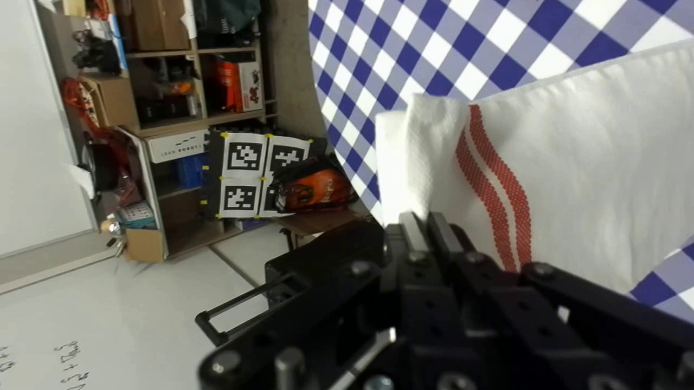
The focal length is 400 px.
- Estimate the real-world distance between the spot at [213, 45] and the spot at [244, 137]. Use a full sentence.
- The real-world distance between the spot at [213, 45] and the spot at [244, 137] is approximately 0.47m.
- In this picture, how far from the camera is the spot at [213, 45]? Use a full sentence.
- By my estimate, the spot at [213, 45] is 1.94m from the camera.
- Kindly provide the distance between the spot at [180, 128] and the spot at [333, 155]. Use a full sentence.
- The estimated distance from the spot at [333, 155] to the spot at [180, 128] is 0.76m.
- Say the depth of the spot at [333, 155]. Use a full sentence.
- The spot at [333, 155] is at a depth of 2.05m.
